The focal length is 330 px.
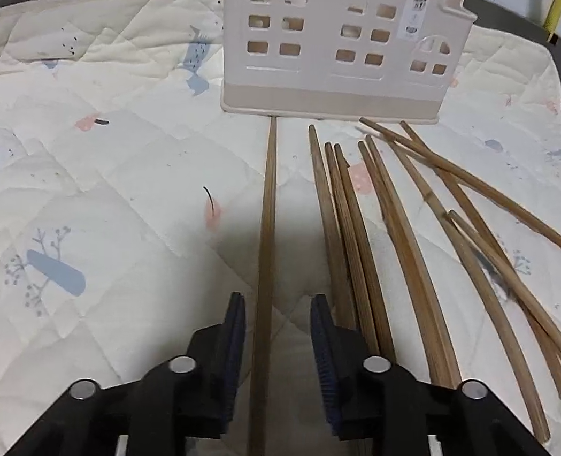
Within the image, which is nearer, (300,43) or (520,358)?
(520,358)

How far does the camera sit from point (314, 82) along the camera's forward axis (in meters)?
0.219

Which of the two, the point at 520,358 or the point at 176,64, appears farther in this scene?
the point at 176,64

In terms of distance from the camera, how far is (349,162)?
0.211 m

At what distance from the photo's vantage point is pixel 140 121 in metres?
0.225

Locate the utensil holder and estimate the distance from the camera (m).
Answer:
[343,33], 0.191 m

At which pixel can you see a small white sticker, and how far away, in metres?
(420,9), 0.174 metres

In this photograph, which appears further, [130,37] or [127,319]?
[130,37]

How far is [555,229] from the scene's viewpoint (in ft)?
0.649

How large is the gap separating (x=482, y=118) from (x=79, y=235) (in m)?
0.366

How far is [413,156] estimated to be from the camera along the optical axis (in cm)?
22.2

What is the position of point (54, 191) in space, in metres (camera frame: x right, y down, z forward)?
(-0.148, -0.023, 0.177)

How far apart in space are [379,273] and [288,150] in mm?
104

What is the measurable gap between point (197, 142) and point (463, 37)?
21.9 cm

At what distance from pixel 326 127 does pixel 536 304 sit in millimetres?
191

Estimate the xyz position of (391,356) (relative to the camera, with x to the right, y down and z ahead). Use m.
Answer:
(0.050, 0.057, 0.134)

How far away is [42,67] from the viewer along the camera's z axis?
22.6 centimetres

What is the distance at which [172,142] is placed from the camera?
0.698ft

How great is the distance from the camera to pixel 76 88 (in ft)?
0.777
